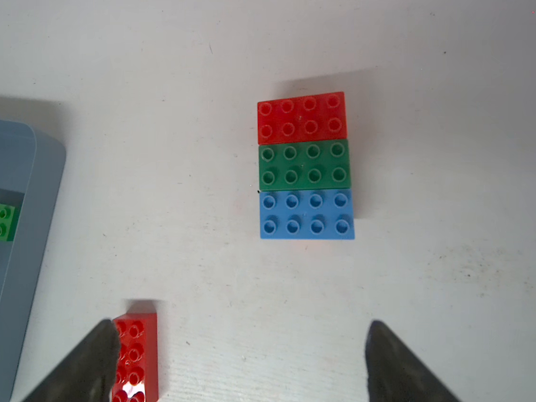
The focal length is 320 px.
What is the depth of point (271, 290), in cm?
25.6
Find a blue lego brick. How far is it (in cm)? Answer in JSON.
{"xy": [300, 214], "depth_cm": 22.1}
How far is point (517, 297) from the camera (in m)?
0.211
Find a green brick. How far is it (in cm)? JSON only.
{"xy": [303, 165], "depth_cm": 22.6}
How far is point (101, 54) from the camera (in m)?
0.347
